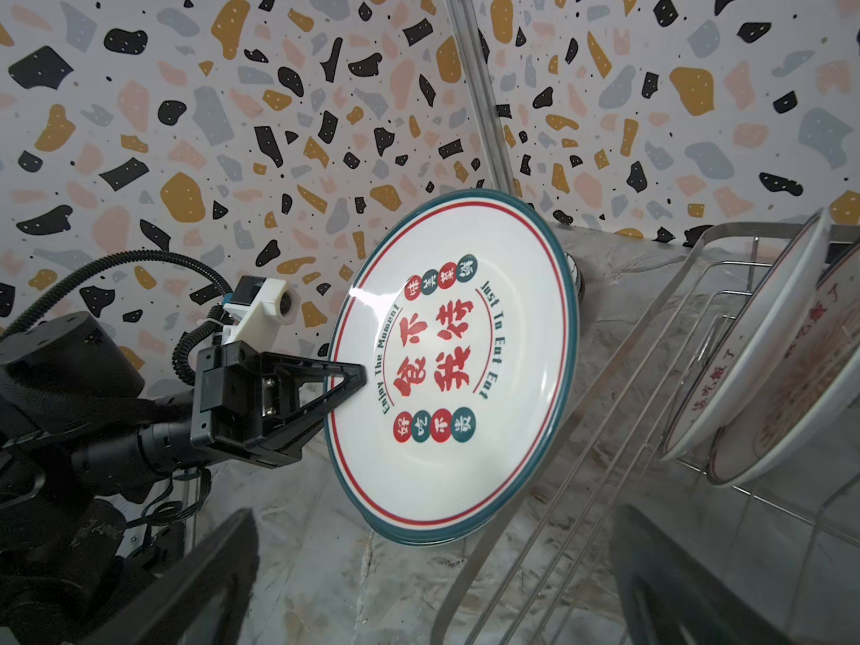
Please check if the fingers are aligned to the red-lettered plate at (456, 325) within 1.2 centimeters. (yes/no)
Answer:
no
Report the horizontal and vertical correction that brings the gripper in line with the dish rack at (832, 540). Tell me briefly.
Answer:
The move is 25.9 centimeters to the right and 13.7 centimeters down.
What distance is the dish rack at (832, 540) from the camera at? Tell me briefly.
Answer:
That's 23.3 centimeters.
In gripper-forward terms, how far away is the red-lettered plate at (456, 325) from the tips? Tell me briefly.
Answer:
Roughly 14.0 centimeters.
